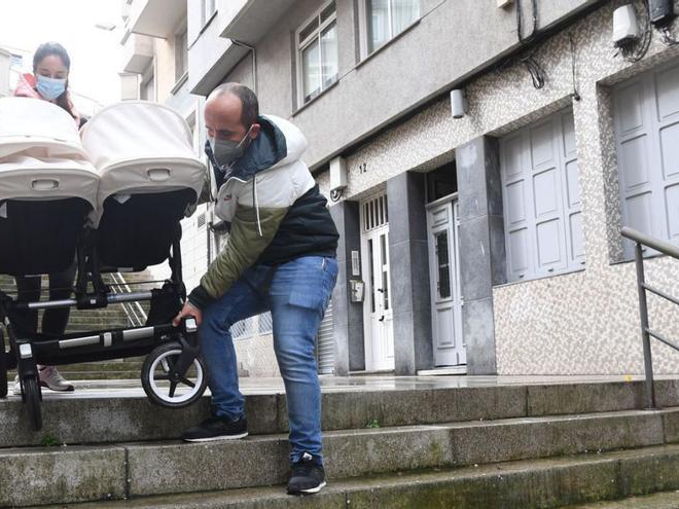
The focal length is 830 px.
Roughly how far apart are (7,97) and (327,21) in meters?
10.7

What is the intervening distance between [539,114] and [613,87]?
3.20 feet

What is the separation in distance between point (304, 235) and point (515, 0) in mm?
6680

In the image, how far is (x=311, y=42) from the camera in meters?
14.5

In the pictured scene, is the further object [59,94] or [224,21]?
[224,21]

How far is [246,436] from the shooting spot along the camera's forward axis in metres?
4.10

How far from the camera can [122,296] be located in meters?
3.88

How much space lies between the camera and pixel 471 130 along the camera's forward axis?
10.5 metres

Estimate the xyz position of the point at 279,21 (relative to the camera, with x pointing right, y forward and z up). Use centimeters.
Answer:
(-110, 1510, 426)

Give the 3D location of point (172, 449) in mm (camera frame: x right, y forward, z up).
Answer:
(-754, 3713, -882)

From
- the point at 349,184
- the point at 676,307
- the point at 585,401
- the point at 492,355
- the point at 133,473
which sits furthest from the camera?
the point at 349,184

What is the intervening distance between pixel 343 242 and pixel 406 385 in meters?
7.29

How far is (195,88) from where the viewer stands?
1790cm

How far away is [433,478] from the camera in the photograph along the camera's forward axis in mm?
4056

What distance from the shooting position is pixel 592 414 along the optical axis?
5.32 metres

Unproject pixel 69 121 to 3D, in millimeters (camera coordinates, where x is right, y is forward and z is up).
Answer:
(-1231, 3729, 605)

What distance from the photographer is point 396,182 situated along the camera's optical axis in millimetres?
12034

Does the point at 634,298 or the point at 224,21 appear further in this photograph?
the point at 224,21

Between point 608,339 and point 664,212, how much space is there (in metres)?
1.38

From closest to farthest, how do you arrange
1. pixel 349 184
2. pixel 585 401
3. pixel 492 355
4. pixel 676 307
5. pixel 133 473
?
pixel 133 473 < pixel 585 401 < pixel 676 307 < pixel 492 355 < pixel 349 184

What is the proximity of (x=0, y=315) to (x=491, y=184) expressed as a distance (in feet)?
24.2

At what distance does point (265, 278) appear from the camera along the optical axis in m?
3.85

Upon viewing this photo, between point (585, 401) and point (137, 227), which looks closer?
point (137, 227)
